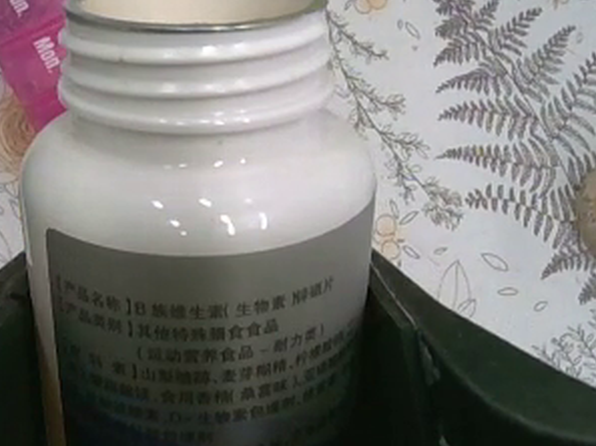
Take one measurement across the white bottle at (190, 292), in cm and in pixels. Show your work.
Physical size ≈ 4.4 cm
Edges: (33, 292), (364, 292)
Size in the image = 364 − 33 = 331 px
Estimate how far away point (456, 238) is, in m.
0.337
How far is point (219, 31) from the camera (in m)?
0.089
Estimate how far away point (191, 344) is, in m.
0.095
